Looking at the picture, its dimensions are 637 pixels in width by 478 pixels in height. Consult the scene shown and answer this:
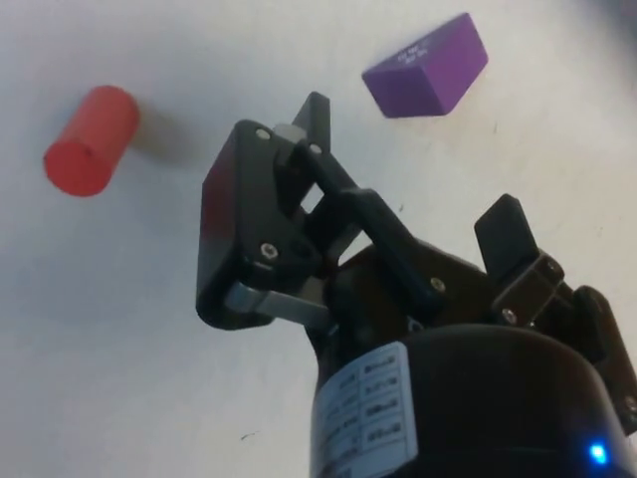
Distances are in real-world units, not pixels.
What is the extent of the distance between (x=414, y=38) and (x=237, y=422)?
12.74 inches

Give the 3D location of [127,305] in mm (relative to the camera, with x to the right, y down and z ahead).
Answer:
(-127, 37, 401)

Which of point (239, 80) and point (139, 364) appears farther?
point (139, 364)

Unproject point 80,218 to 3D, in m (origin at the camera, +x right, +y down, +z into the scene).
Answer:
(-0.141, -0.018, 0.358)

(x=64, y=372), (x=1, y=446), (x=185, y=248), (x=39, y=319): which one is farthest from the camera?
(x=1, y=446)

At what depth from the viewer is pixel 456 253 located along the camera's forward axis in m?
0.381

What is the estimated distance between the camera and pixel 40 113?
0.318 meters

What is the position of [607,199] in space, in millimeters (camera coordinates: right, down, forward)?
(170, -29, 361)

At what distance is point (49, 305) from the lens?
1.312 ft

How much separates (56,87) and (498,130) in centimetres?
23.2

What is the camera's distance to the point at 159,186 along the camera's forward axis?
346mm

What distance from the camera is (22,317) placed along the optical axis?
406 mm

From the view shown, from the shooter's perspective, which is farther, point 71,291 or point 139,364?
point 139,364

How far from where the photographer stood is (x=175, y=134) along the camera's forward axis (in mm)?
326

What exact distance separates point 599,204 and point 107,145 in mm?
277

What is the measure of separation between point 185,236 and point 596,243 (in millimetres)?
254

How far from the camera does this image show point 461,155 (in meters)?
0.339

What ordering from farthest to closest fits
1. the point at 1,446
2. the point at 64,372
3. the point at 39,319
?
the point at 1,446, the point at 64,372, the point at 39,319

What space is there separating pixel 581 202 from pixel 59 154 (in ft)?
0.936

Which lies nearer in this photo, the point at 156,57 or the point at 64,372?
the point at 156,57

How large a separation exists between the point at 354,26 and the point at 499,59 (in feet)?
0.246

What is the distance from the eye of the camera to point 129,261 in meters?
0.379

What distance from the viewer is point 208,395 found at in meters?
0.461
